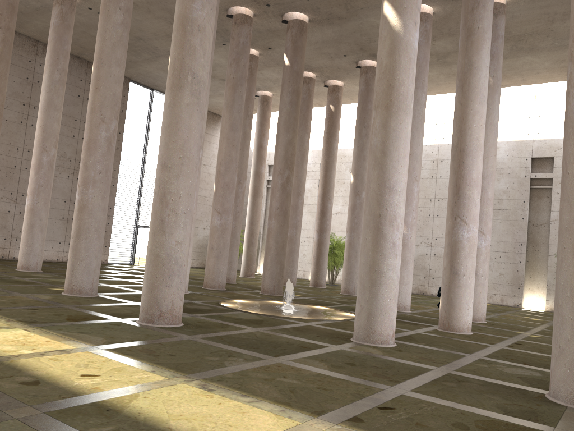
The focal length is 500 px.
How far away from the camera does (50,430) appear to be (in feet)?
12.9

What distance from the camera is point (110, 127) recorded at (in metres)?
12.8

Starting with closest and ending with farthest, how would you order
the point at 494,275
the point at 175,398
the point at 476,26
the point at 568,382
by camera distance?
1. the point at 175,398
2. the point at 568,382
3. the point at 476,26
4. the point at 494,275

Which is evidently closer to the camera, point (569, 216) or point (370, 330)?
point (569, 216)

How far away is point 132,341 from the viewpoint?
762 centimetres

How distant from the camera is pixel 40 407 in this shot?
444 cm

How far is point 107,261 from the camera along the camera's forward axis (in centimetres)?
2736

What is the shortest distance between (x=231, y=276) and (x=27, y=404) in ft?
56.7

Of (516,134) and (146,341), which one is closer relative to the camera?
(146,341)

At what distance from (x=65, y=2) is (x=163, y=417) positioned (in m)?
18.6

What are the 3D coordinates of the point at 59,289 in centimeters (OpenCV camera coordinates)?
(-616, 199, 1344)

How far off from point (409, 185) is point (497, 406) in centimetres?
1143

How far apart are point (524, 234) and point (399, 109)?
17.5m

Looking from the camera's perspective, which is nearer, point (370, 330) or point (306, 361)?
point (306, 361)

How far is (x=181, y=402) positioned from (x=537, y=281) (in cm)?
2296

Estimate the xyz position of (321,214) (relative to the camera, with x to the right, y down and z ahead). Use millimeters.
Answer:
(1728, -42, 24924)

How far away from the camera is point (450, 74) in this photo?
23.1 metres

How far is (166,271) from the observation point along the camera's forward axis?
9.24m

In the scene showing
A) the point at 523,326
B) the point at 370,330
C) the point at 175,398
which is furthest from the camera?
the point at 523,326

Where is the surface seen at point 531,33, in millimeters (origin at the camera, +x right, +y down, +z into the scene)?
(9083, -6732, 18453)

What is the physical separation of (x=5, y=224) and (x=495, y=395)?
22804 mm

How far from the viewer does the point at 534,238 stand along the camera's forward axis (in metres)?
24.1

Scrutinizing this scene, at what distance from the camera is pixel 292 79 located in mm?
18462
